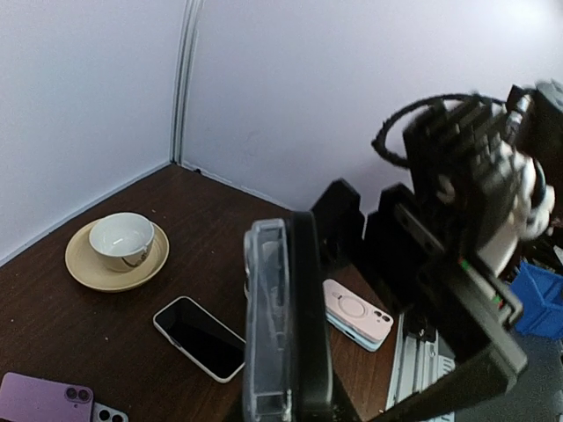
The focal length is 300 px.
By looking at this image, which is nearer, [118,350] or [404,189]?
[404,189]

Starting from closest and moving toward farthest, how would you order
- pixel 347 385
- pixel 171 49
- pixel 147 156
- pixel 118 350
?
pixel 118 350 → pixel 347 385 → pixel 171 49 → pixel 147 156

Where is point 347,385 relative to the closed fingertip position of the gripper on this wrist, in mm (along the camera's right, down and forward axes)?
(87, 195, 300)

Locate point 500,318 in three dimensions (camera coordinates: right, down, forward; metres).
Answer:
(0.091, 0.043, 0.101)

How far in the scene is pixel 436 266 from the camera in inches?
4.87

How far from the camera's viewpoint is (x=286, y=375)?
0.060 metres

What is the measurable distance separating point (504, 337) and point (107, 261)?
1.639 feet

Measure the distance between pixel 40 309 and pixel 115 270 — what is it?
0.504 ft

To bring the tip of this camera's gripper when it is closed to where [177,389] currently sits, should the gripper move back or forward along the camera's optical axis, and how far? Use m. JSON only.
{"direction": "forward", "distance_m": 0.239}

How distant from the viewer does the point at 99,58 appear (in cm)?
47.3

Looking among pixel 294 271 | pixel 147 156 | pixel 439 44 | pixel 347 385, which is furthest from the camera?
pixel 147 156

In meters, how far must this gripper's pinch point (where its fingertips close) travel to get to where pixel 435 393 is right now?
0.060

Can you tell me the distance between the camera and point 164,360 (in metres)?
0.362

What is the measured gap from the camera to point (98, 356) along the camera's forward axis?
0.330 meters

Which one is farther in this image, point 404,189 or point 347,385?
point 347,385

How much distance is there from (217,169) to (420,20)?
67.4 cm

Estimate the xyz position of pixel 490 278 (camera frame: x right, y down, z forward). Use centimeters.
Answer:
(9.4, 2.7, 11.6)

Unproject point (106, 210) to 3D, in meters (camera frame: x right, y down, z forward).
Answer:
(-0.414, -0.022, 0.587)

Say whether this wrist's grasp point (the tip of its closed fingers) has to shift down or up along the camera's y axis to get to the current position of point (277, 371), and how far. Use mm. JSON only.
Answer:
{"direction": "up", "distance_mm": 19}

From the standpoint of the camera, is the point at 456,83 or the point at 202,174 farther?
the point at 202,174

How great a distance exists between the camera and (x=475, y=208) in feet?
0.245

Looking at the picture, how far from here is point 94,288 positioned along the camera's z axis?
15.41 inches

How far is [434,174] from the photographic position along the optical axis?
0.285 feet

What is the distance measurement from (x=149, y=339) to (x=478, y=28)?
0.842 metres

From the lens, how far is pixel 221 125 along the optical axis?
30.96 inches

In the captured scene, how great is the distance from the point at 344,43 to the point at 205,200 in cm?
49.5

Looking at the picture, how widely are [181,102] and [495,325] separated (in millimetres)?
879
